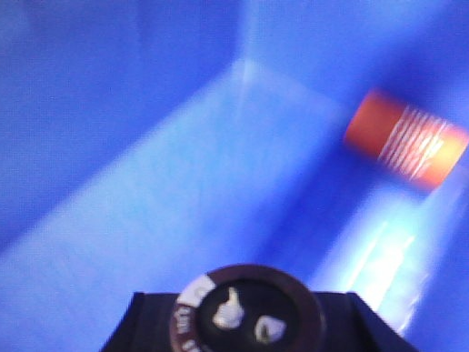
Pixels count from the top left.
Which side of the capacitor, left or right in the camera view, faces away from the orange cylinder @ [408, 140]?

Left.

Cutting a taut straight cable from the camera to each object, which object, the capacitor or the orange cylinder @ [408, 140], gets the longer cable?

The orange cylinder.

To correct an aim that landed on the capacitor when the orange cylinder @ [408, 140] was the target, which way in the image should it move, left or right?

Right.

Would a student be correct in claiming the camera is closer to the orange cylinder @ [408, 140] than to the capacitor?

No.

